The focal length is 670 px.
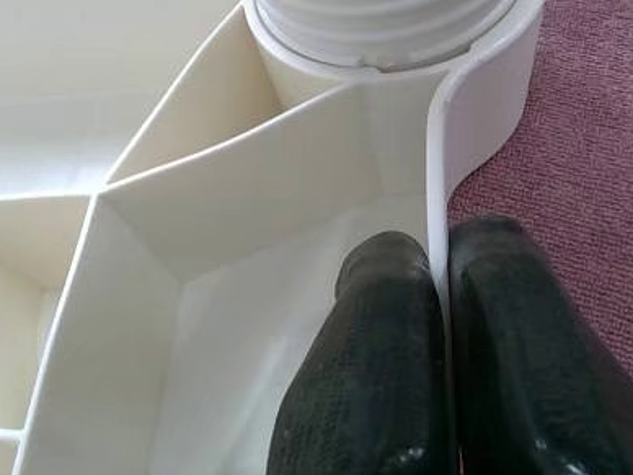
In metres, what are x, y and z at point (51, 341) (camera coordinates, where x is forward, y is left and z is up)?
(0.117, 0.045, -0.017)

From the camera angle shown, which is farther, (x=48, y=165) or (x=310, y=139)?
(x=48, y=165)

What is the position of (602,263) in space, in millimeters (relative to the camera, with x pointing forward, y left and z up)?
(112, -50, -5)

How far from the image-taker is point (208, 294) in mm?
147

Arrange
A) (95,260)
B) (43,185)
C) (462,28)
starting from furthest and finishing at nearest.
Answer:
(43,185), (95,260), (462,28)

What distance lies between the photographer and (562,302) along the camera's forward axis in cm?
7.7

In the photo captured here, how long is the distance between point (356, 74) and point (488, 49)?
0.076ft

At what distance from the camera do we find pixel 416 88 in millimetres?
115

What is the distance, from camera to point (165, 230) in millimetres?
136

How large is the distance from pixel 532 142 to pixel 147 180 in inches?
2.91

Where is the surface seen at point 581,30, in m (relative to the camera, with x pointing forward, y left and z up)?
(0.140, -0.059, 0.046)

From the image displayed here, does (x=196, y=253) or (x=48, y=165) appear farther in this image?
(x=48, y=165)

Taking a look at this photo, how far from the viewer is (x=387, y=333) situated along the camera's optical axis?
0.067 m

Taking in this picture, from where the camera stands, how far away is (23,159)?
0.586ft

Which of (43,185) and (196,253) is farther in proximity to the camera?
(43,185)

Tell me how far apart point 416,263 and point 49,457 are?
6.8 cm

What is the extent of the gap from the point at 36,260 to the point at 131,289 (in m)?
0.027

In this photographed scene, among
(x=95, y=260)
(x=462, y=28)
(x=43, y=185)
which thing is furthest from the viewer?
(x=43, y=185)

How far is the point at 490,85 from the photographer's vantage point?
11.5 cm

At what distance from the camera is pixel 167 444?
0.444ft

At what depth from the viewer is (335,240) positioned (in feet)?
0.459

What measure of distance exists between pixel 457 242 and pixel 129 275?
69 millimetres

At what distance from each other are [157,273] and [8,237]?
32 mm
